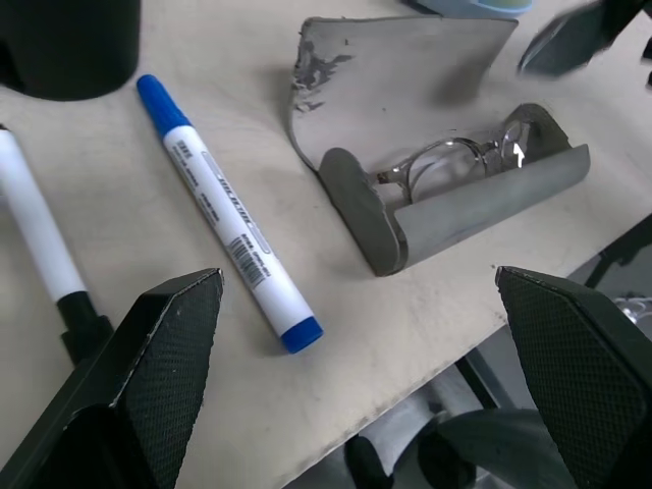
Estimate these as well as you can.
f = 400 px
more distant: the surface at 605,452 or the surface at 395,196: The surface at 395,196.
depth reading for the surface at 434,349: 0.155 metres.
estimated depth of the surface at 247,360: 0.129 metres.
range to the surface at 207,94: 0.183 metres.
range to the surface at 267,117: 0.189 metres.
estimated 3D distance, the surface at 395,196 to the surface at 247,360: 0.096 metres.
